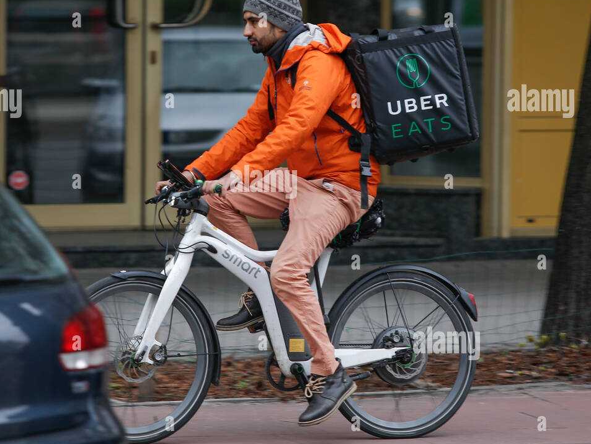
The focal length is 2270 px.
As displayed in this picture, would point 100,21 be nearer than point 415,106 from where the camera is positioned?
No

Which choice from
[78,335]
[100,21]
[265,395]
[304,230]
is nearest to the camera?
[78,335]

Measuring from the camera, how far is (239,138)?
35.5 feet

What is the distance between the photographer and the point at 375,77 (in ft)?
33.0

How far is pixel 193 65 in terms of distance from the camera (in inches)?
776

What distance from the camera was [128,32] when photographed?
63.5 feet

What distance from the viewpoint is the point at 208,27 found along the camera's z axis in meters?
19.7

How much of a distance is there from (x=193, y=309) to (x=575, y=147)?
457cm

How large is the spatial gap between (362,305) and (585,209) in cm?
371

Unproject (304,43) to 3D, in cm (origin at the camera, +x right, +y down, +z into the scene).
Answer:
(4, -79, 1004)

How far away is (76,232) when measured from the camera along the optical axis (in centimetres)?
1920

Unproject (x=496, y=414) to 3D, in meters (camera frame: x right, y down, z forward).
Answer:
(1.03, 0.98, 11.64)

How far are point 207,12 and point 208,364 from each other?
9.68 m

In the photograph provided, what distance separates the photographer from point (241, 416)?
11.5 meters

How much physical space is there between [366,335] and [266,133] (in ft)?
3.56

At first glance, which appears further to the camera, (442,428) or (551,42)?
(551,42)

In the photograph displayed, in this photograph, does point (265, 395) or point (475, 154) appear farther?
point (475, 154)

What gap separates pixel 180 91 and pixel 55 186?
4.58ft

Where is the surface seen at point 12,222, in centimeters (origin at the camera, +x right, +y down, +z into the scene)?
(-86, 0, 691)

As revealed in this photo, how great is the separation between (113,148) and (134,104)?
0.42 metres

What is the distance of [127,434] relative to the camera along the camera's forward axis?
10.1 m

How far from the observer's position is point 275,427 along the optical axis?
1104 centimetres

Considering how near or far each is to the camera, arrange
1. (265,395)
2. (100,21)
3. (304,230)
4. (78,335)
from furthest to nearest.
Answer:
(100,21) > (265,395) > (304,230) > (78,335)
